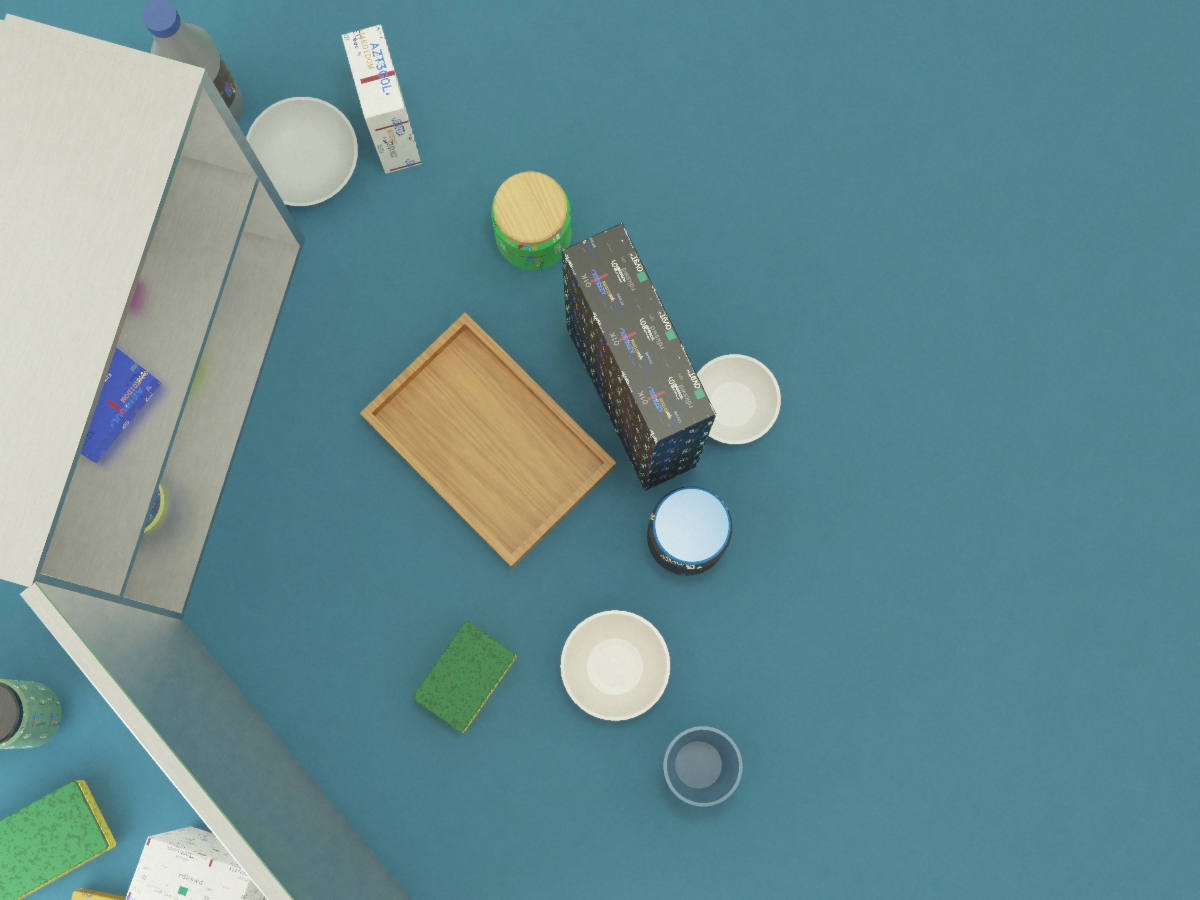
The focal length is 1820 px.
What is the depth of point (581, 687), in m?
1.725
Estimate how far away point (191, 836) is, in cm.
164.6
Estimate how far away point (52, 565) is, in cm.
151.5
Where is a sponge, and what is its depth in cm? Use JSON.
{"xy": [464, 676], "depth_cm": 171.2}
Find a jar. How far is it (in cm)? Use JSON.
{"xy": [689, 531], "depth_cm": 166.1}
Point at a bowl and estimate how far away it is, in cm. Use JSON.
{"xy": [615, 665], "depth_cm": 173.9}
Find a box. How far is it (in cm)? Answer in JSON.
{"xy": [381, 98], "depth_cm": 165.4}
